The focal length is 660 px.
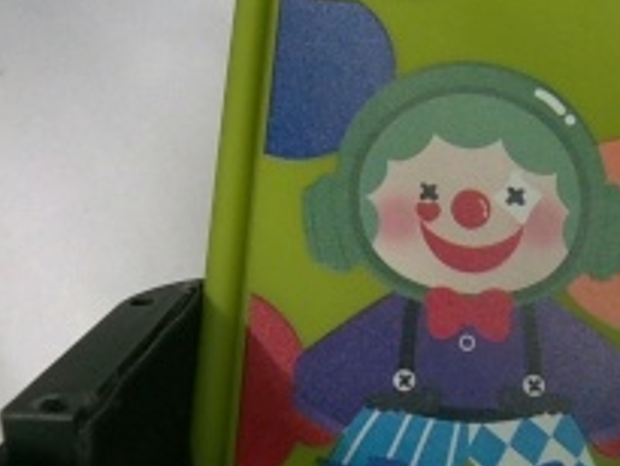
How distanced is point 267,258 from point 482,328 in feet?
0.093

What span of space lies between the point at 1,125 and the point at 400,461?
0.386 ft

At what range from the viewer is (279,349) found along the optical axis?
8.1 centimetres

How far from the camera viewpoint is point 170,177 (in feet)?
0.457

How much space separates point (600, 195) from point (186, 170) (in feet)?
0.280

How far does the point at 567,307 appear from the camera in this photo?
0.078 metres

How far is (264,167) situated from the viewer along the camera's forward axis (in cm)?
8.9

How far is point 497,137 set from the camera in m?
0.086

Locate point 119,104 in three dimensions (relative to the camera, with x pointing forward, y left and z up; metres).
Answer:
(0.147, 0.040, 0.027)

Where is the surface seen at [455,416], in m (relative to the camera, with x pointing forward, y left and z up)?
(0.076, -0.017, -0.022)

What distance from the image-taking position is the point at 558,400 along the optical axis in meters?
0.075

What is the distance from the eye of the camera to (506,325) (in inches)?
3.09

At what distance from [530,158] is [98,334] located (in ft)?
0.187

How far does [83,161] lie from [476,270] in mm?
94

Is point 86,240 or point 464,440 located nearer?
point 464,440

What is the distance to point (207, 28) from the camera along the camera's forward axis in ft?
0.493

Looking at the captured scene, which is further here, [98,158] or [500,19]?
[98,158]

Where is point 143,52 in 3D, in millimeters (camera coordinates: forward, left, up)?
(151, 35, 39)

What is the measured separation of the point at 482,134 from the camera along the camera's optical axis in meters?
0.086

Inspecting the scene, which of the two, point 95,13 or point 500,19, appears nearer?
point 500,19

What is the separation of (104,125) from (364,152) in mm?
78
